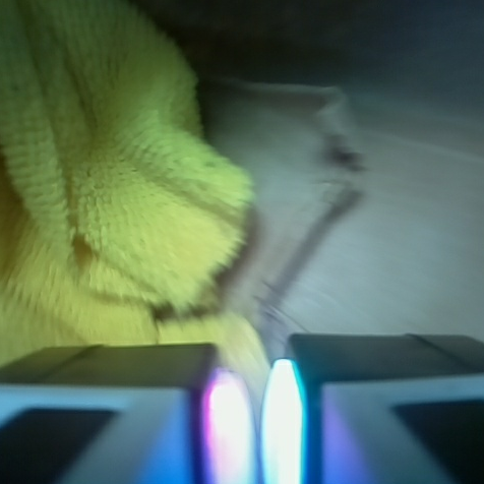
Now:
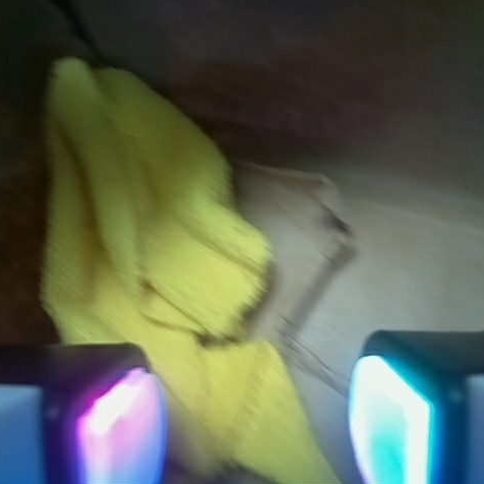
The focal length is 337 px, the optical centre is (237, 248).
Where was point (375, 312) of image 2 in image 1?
[387, 274]
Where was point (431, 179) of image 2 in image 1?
[464, 104]
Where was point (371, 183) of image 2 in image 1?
[386, 108]
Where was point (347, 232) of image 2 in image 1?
[355, 167]
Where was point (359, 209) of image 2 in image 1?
[369, 141]
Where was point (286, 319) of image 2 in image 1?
[268, 284]
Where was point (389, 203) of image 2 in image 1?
[409, 134]
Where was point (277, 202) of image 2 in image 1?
[263, 131]
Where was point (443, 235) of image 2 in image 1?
[478, 176]
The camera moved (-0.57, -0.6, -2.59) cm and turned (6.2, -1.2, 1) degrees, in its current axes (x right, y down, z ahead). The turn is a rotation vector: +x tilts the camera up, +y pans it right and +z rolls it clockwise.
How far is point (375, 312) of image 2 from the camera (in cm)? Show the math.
Match in image 1: (387, 274)
Lens distortion: small
Without the rotation = (387, 274) rotated by (-6.2, 1.2, -1) degrees = (398, 309)
Shift in x = 398 - 375 = 23 px
Pixels from centre = 398 - 237 = 161 px
Depth = (focal length * move right - pixels from centre * move ahead) / shift = (337 * (-0.57) - 161 * (-2.59)) / 23 = (-192.09 - (-416.99)) / 23 = 224.9 / 23 = 9.8 cm
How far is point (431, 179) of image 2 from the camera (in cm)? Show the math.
Match in image 1: (464, 104)
Lens distortion: too large to triangulate
Estimated depth ≈ 11.1 cm
